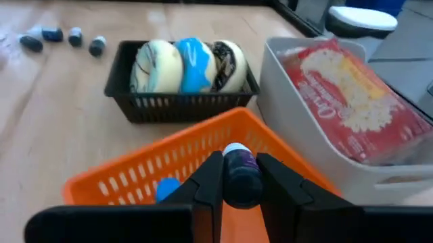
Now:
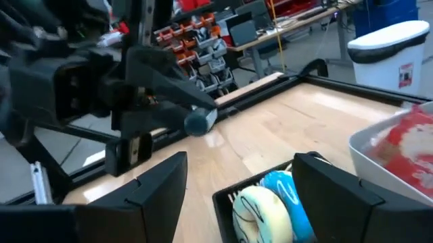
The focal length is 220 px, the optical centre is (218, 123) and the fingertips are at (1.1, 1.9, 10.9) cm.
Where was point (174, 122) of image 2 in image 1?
out of view
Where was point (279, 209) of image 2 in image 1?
[175, 62]
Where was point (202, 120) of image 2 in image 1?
out of view
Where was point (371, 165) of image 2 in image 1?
[275, 65]
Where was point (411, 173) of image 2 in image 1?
[297, 81]
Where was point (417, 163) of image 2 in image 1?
[305, 76]
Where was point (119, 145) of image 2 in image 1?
out of view
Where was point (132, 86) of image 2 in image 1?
out of view
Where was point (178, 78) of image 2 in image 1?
out of view
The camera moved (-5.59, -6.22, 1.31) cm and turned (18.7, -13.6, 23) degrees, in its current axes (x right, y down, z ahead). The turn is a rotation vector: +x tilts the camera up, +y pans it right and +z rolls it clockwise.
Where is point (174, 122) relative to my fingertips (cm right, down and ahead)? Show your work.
Match in image 1: out of view, so can't triangulate
Estimated depth ≈ 18.6 cm
Right of the camera = (x - centre x) · depth / focal length = (174 - 218) · 18.6 / 220 = -3.7 cm
Down from the camera = (y - centre y) · depth / focal length = (122 - 123) · 18.6 / 220 = -0.1 cm
From the fingertips = (right, down, depth) - fingertips = (-3.7, -0.1, 18.6) - (1.1, 1.9, 10.9) = (-4.8, -2.0, 7.7) cm
Between the fingers? no
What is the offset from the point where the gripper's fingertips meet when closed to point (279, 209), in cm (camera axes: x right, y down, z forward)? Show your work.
Match in image 1: (175, 62)
Lens distortion: small
With the camera's turn undone = (175, 62) rotated by (-18.7, 13.6, -23) degrees = (222, 145)
Parallax in y = 145 - 209 = -64 px
Pixels from centre = 145 - 123 = 22 px
Depth = (focal length · move down - pixels from centre · move ahead) / parallax = (220 · (-6.22) - 22 · 1.31) / (-64) = (-1368.4 - 28.82) / (-64) = -1397.22 / (-64) = 21.8 cm
Right of the camera ≈ 6.2 cm
Down from the camera ≈ 8.7 cm
From the fingertips = (right, down, depth) - fingertips = (6.2, 8.7, 21.8) - (1.1, 1.9, 10.9) = (5.1, 6.8, 10.9) cm
Between the fingers? no
